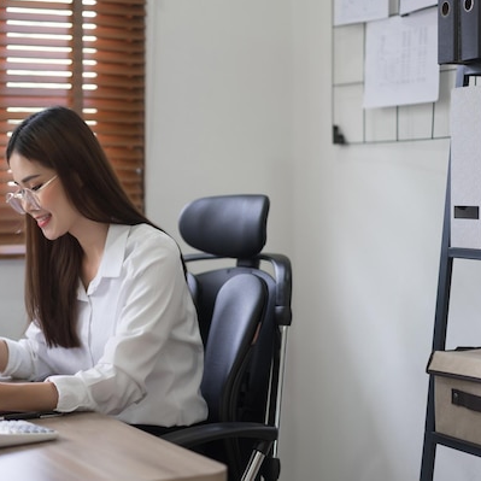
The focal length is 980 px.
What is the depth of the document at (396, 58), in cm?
295.1
